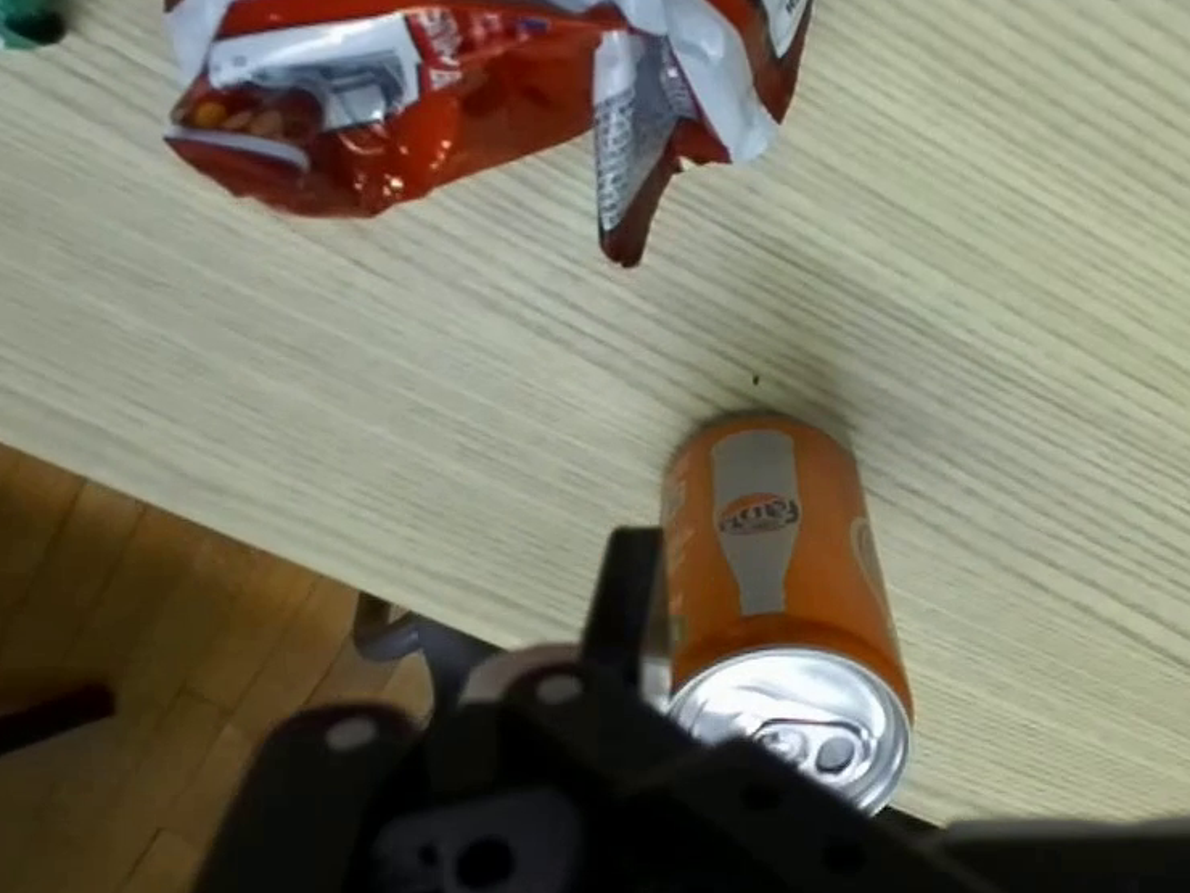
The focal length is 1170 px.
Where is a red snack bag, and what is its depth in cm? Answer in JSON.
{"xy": [434, 18], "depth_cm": 18.7}
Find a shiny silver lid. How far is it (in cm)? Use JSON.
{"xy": [798, 699], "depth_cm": 23.8}
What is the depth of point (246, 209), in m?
0.29
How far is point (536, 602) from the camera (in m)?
0.35
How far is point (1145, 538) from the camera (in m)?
0.35
